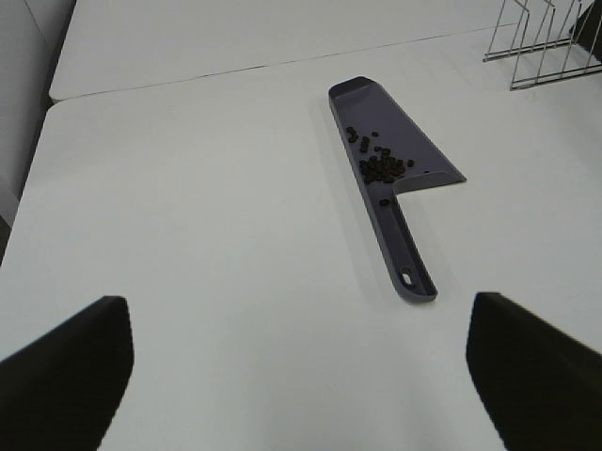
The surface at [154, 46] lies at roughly 764 millimetres from the camera.
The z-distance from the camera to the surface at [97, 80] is 705 millimetres.
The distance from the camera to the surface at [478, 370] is 116 millimetres.
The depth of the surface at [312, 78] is 672 millimetres.
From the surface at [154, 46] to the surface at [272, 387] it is 605 millimetres.
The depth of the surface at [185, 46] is 760 millimetres.
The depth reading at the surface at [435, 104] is 610 millimetres.
